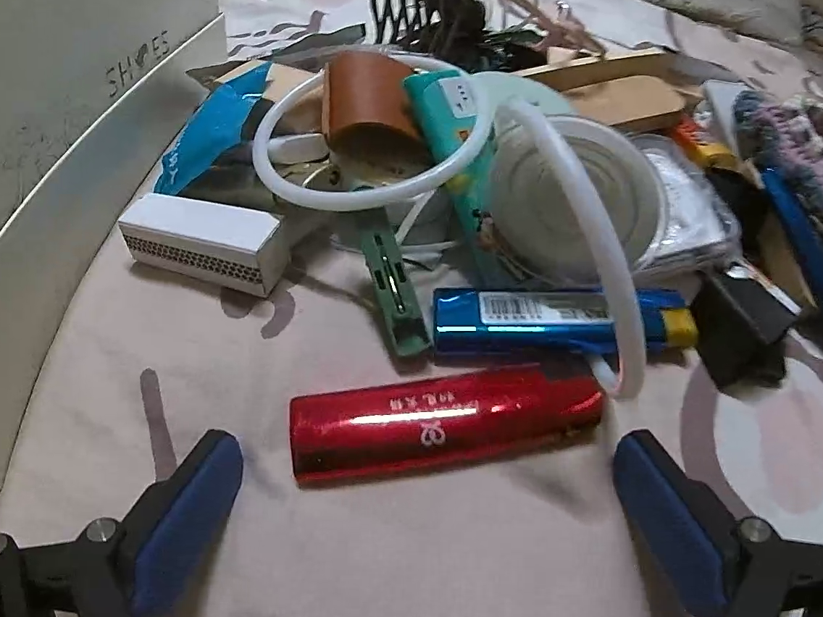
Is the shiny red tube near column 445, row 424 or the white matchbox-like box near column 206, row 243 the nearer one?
the shiny red tube
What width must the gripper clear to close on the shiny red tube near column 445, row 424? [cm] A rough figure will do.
2 cm
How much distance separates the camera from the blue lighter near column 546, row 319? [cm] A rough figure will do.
12 cm
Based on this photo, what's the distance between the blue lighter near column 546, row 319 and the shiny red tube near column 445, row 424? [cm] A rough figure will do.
4 cm
